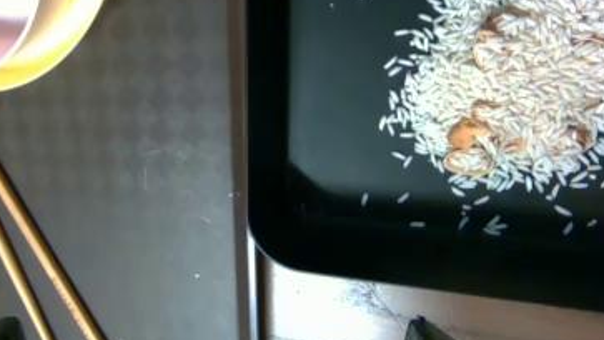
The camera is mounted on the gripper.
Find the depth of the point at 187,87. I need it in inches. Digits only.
10.4

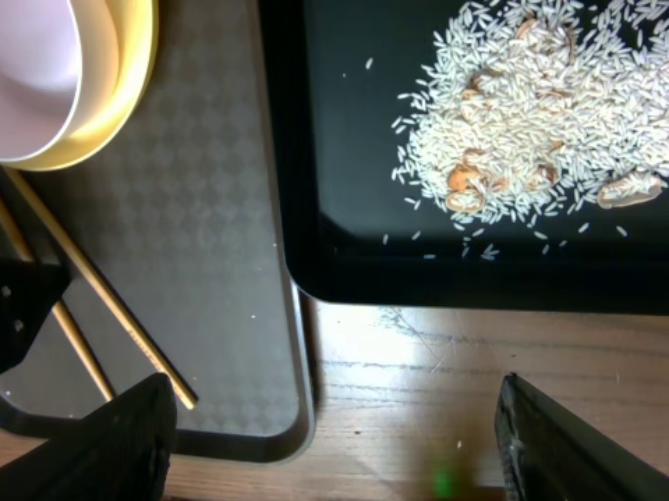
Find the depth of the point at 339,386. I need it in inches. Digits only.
12.1

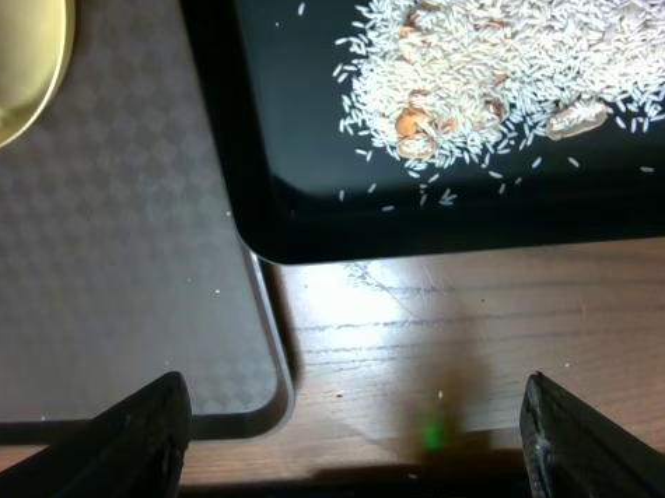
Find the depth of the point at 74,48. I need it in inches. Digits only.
9.4

